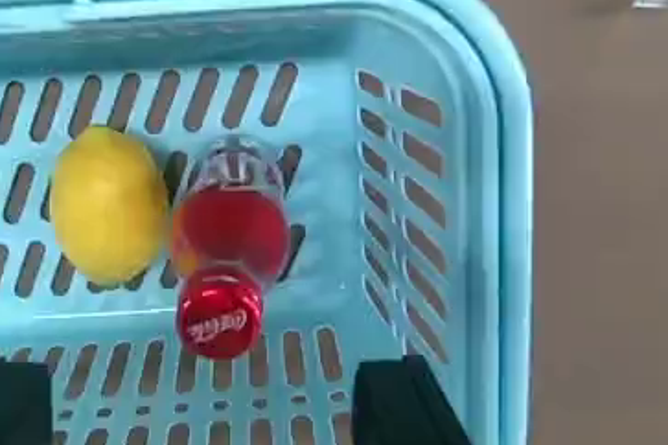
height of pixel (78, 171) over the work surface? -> approximately 0.054 meters
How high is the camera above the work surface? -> approximately 0.399 meters
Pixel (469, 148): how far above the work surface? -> approximately 0.164 meters
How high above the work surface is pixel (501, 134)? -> approximately 0.175 meters
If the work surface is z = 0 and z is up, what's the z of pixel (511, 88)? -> approximately 0.178 meters
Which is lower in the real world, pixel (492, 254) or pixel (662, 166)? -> pixel (662, 166)
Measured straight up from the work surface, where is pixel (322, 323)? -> approximately 0.020 meters
